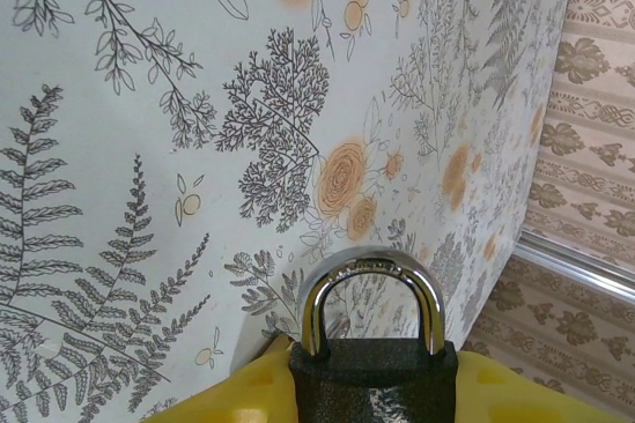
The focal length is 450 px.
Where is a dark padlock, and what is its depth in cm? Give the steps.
Pixel: (374, 396)
Edges: (289, 366), (457, 366)
Apparent span = 457 − 289 = 168 px
Real span ≈ 3.2 cm
Depth = focal length × real span ÷ apparent span = 450 × 3.2 ÷ 168 = 8.6 cm
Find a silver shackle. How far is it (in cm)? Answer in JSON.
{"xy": [351, 262], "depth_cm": 8.7}
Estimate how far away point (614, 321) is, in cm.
81.6
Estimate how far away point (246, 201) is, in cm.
17.6
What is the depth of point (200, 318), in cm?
17.8
